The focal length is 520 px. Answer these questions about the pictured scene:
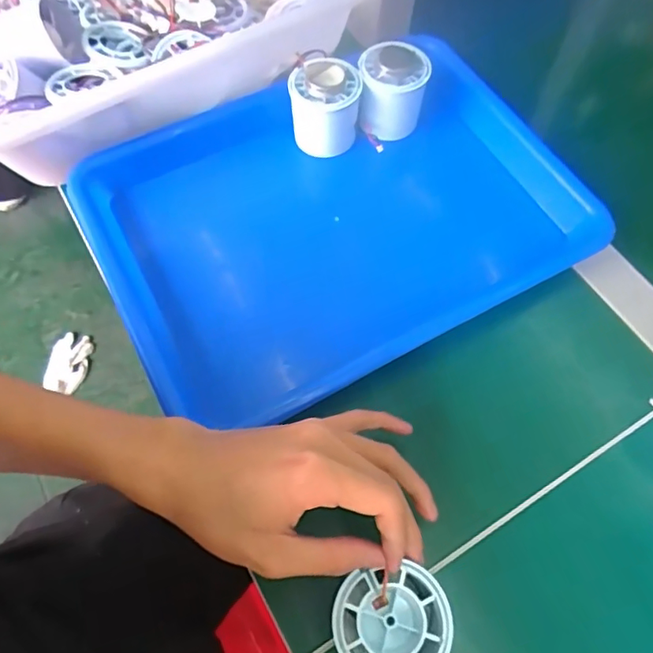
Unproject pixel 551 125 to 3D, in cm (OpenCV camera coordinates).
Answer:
(33.8, -30.1, 78.4)

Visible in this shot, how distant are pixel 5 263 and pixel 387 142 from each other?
1119 millimetres

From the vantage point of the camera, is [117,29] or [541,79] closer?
[117,29]

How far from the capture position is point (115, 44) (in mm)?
423

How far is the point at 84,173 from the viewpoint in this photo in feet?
1.294

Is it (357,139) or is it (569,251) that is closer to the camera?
(569,251)

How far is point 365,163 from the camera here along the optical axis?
17.44 inches

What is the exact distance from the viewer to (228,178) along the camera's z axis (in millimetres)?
443

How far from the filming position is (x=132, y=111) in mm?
367

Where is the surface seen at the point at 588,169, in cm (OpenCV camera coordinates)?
(47.8, -28.7, 95.4)

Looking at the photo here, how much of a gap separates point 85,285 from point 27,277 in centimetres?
14.8

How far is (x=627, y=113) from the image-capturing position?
905 mm

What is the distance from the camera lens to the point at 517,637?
366mm

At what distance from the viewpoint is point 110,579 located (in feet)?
1.211

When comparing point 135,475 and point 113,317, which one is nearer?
point 135,475

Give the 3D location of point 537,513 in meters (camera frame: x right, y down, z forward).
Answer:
(0.155, 0.138, 0.385)

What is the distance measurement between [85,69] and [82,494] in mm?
333

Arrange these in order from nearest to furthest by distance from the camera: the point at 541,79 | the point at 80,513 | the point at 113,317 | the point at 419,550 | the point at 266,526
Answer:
the point at 266,526
the point at 419,550
the point at 80,513
the point at 541,79
the point at 113,317

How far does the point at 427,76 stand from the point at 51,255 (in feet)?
3.584

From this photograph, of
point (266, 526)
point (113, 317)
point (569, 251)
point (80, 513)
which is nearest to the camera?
point (266, 526)

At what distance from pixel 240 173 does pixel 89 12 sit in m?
0.179

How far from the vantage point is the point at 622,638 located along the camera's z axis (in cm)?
34.4

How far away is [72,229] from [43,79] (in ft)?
2.975
